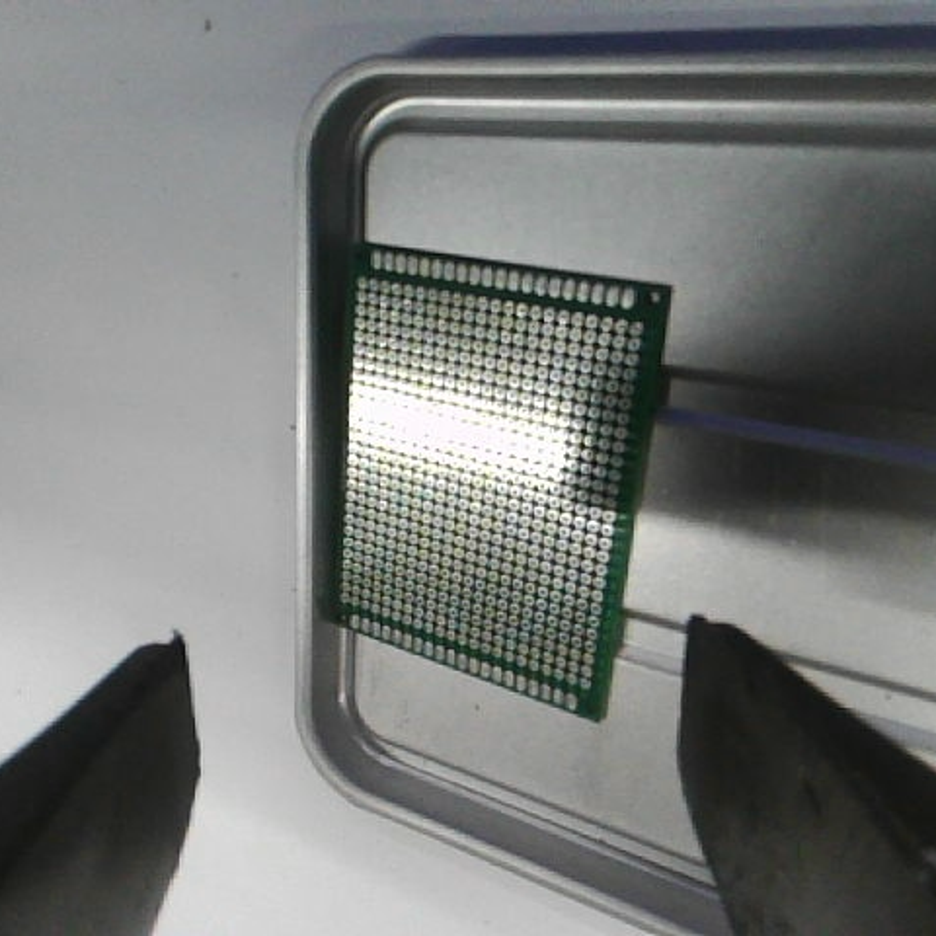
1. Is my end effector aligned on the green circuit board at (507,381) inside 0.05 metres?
yes
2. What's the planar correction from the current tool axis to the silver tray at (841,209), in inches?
2.2 inches right and 2.1 inches up
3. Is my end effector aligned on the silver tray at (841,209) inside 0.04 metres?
no
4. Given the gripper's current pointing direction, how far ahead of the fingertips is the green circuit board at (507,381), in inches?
2.5 inches
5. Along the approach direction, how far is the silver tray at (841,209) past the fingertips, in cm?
4.2 centimetres
